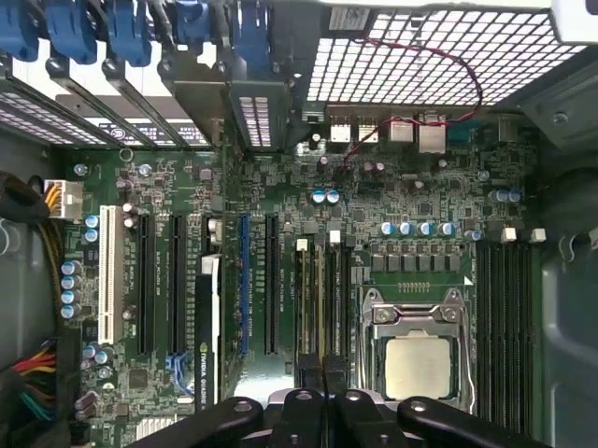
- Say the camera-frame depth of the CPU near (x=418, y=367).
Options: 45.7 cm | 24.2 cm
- 24.2 cm
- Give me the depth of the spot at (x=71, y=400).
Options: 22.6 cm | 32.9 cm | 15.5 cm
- 22.6 cm
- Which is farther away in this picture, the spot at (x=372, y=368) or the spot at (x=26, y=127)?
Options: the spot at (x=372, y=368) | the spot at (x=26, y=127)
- the spot at (x=372, y=368)
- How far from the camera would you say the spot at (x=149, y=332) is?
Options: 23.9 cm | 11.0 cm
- 23.9 cm
